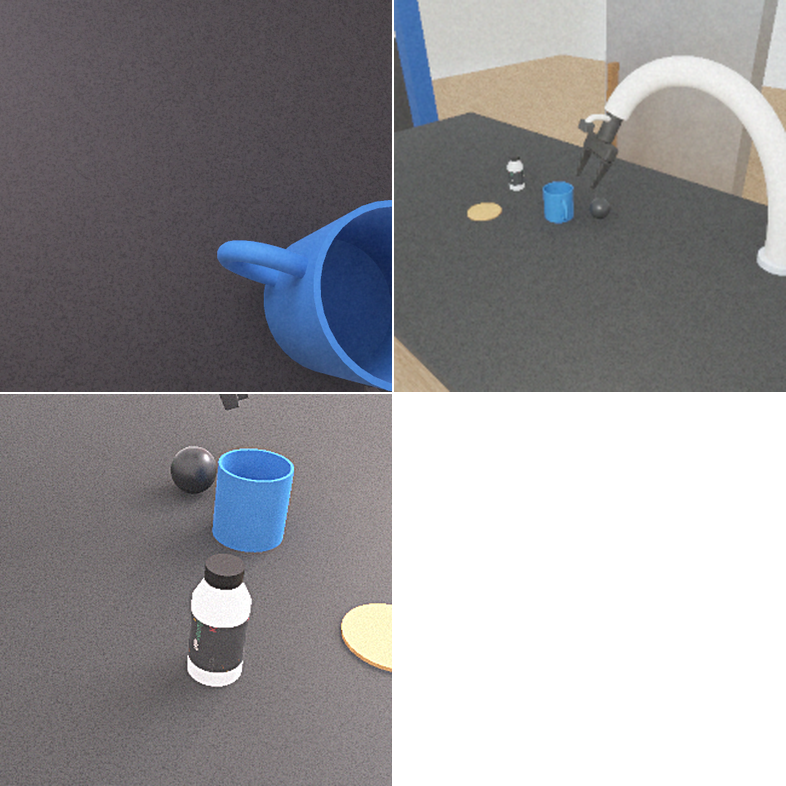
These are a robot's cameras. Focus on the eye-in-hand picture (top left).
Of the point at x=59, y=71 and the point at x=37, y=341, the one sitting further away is the point at x=59, y=71.
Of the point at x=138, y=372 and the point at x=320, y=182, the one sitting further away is the point at x=320, y=182.
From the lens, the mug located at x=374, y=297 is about 274 mm away.
